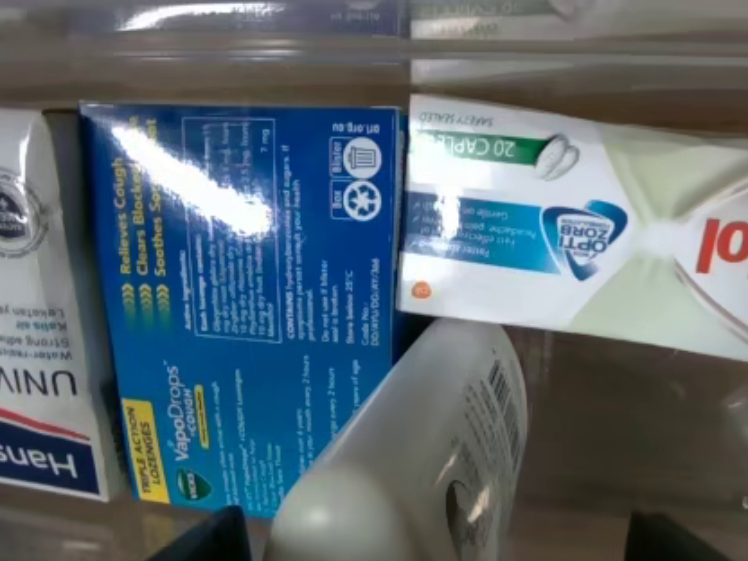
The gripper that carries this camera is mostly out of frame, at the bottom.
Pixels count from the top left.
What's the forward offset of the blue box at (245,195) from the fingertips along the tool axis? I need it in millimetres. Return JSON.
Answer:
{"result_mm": 65}
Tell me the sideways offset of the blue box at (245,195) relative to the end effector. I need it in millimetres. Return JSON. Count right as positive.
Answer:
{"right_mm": -49}
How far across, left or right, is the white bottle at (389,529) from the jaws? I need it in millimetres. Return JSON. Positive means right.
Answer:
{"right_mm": -9}
